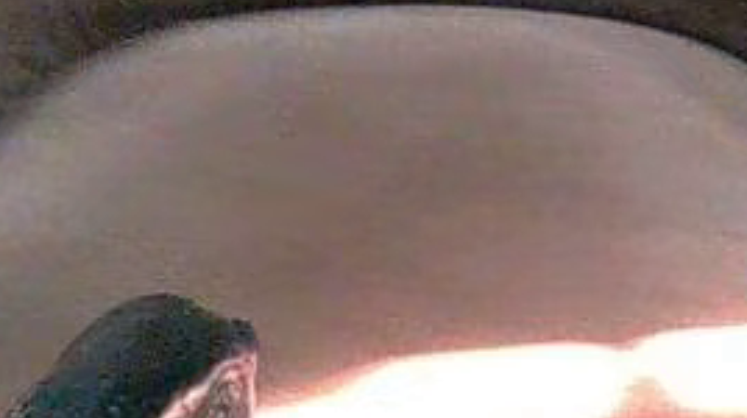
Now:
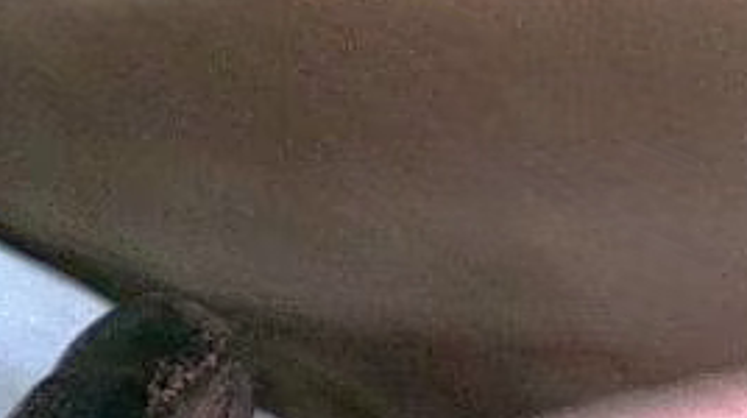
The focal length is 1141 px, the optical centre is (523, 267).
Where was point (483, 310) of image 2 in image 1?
out of view
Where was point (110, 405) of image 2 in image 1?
on the gripper
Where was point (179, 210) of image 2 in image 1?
out of view
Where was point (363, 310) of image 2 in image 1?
out of view
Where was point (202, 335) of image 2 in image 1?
on the gripper
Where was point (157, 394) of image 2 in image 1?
on the gripper
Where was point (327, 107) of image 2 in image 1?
out of view
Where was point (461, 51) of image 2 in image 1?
out of view
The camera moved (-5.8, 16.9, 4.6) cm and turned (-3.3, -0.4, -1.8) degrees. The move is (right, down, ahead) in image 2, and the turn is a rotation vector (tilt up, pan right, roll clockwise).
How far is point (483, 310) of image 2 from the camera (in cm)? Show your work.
Same point in image 1: out of view, so can't triangulate
Depth ~ 38.4 cm
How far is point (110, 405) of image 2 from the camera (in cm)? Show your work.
Same point in image 1: it moves with the camera, so can't triangulate
Depth ~ 7.5 cm
